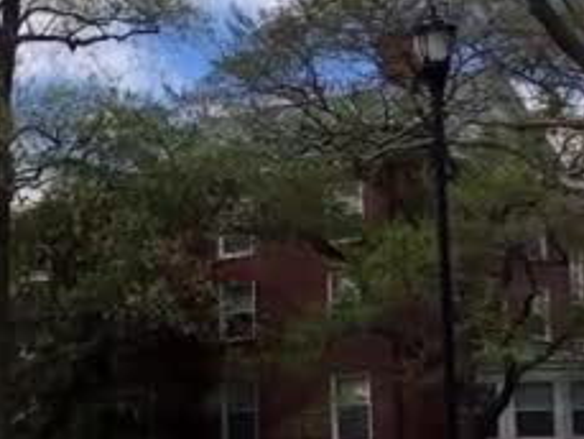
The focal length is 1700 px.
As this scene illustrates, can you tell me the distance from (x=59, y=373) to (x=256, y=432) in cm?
655

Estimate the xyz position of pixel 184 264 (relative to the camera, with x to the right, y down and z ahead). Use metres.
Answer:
(-2.15, 0.90, 34.25)

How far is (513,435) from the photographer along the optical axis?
44.0m

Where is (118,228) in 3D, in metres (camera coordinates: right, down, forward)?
(-3.20, 0.16, 31.44)

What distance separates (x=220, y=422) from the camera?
45466mm

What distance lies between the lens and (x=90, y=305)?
3590 centimetres

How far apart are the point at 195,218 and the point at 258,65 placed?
357 centimetres

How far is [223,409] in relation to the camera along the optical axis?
149 feet

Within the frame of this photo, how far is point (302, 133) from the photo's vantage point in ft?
93.2

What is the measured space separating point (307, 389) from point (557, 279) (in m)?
7.81

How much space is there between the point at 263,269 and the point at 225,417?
4126 mm

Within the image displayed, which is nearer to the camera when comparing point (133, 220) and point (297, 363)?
point (133, 220)

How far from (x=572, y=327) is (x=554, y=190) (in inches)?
139

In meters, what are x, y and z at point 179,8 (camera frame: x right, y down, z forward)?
(-2.07, -3.88, 31.28)

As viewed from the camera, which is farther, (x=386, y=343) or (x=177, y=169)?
(x=386, y=343)

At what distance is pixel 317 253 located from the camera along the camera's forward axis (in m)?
39.6

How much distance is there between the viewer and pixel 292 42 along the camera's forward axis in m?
33.1

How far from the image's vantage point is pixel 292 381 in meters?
43.2

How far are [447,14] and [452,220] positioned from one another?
4.24 metres

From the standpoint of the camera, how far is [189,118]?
3420 cm

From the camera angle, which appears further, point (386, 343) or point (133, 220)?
point (386, 343)
